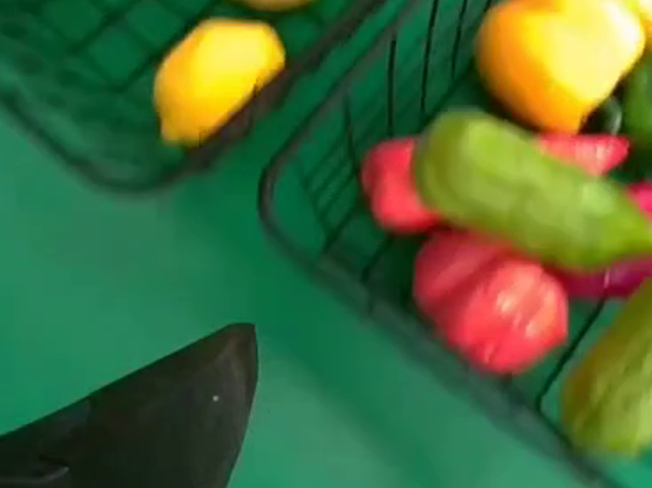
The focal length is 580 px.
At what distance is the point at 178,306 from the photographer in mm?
319

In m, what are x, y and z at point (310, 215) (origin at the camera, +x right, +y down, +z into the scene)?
(-0.007, -0.016, 0.324)

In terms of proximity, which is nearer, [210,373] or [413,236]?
[210,373]

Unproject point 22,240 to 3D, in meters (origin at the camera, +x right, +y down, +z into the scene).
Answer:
(-0.151, -0.002, 0.318)

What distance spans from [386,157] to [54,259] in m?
0.180

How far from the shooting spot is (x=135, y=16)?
1.064 feet

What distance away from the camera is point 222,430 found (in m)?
0.094

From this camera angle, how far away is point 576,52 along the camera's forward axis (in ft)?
0.871

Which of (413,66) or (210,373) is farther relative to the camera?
(413,66)

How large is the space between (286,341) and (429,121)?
148mm

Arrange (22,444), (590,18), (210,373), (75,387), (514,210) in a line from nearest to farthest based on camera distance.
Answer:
(22,444)
(210,373)
(514,210)
(590,18)
(75,387)

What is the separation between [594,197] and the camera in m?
0.228

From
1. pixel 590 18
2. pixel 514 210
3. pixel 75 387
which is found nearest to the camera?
pixel 514 210

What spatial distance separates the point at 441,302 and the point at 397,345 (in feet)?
0.229

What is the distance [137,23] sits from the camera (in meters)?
0.324

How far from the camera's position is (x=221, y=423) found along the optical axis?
94 millimetres

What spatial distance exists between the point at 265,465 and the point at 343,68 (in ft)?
0.729

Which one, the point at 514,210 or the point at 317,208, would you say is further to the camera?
the point at 317,208

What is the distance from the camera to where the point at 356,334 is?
0.322 m

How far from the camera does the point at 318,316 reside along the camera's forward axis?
0.322 meters

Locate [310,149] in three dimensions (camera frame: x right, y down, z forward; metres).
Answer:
(-0.007, -0.052, 0.325)

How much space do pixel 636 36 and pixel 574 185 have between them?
0.349ft

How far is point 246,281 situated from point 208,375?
0.234 meters
